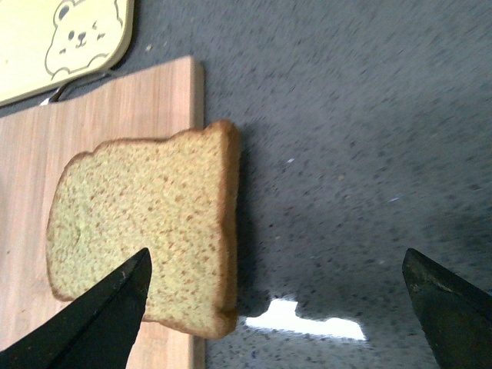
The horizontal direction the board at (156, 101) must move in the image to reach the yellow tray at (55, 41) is left.
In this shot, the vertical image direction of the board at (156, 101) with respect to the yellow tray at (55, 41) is down.
